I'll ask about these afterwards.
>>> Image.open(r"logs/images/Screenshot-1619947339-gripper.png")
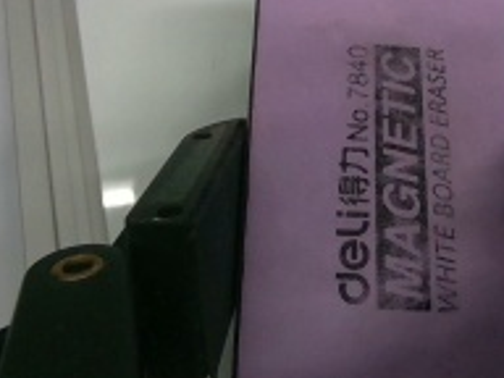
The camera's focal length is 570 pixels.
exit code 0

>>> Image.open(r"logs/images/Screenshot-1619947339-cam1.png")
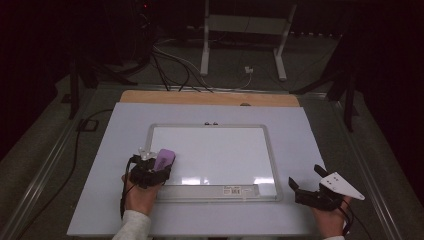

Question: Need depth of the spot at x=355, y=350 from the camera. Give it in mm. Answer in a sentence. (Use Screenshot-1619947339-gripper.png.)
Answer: The depth is 78 mm.

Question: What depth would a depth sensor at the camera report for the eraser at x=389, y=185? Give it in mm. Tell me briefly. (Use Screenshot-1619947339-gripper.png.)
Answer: 84 mm or so.

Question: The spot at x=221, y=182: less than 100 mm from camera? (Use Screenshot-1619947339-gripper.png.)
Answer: yes

